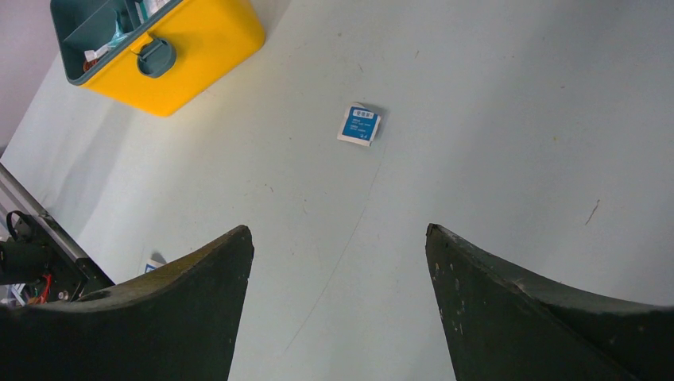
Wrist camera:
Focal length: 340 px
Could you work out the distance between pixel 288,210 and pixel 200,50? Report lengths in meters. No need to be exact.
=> About 0.23 meters
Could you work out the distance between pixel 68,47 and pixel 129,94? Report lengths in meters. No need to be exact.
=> About 0.09 meters
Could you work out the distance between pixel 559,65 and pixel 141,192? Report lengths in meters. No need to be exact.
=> About 0.55 meters
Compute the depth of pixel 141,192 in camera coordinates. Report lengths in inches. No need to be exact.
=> About 20 inches
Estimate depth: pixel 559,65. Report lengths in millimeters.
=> About 337 millimeters
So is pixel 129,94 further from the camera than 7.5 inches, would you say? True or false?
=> True
